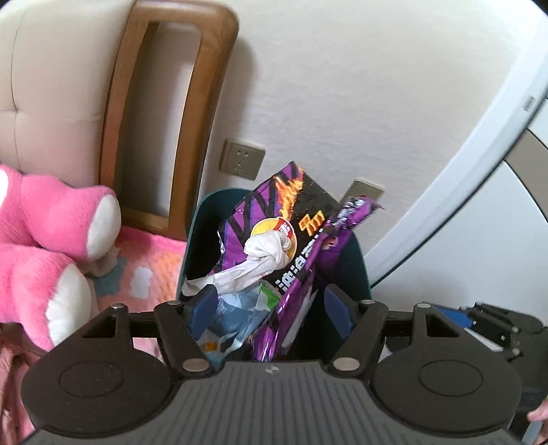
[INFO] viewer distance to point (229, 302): 26.8 cm
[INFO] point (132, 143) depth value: 39.3 cm
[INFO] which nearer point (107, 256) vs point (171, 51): point (171, 51)
